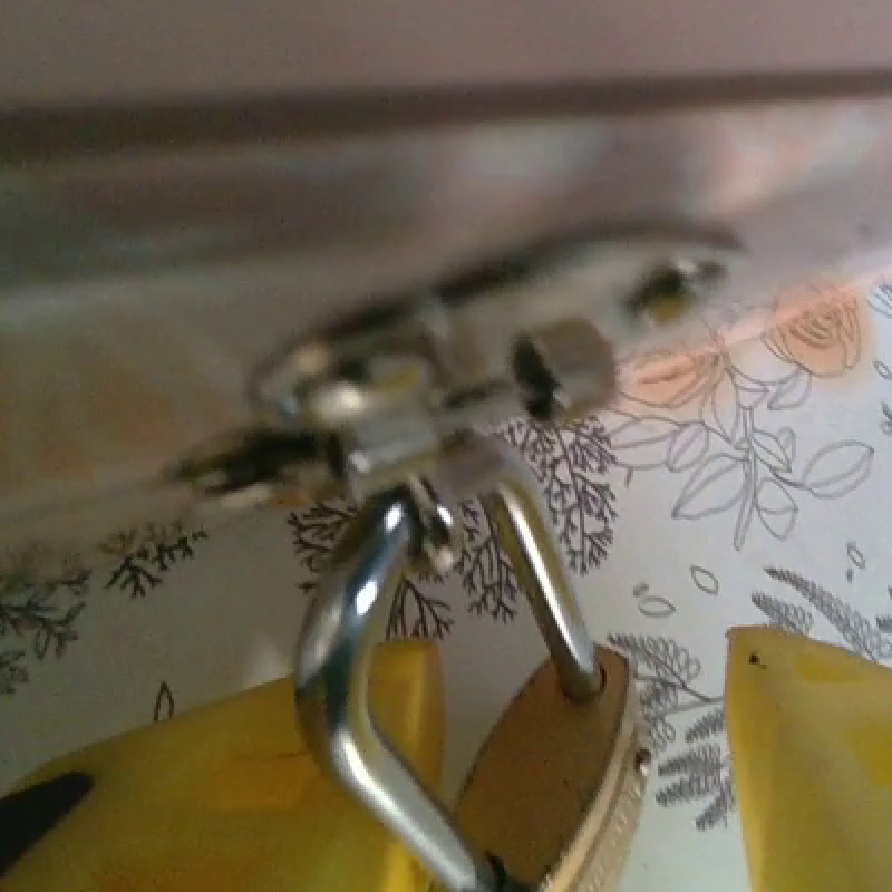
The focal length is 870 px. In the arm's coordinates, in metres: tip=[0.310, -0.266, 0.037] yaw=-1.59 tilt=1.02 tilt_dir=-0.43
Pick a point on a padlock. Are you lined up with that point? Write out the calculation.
Padlock: pixel (558, 781)
Going straight down, the gripper lands at: (569, 678)
Gap right in the picture ≈ -0.004 m
Gap up in the picture ≈ -0.010 m
Picture right, in the arm's axes = (cos(yaw), sin(yaw)) = (cos(-1.59), sin(-1.59)) = (-0.019, -1.000)
Picture up, in the arm's axes = (-sin(yaw), cos(yaw)) = (1.000, -0.019)
Move = gap right · picture right + gap up · picture up = -0.004 · (-0.019, -1.000) + (-0.010) · (1.000, -0.019) = (-0.010, 0.004) m
Goal = tip + move = (0.310, -0.266) + (-0.010, 0.004) = (0.300, -0.262) m
Distance to move = √((-0.010)² + 0.004²) = 0.011 m
Lined up (within 0.02 m)? 0.011 < 0.02, so yes
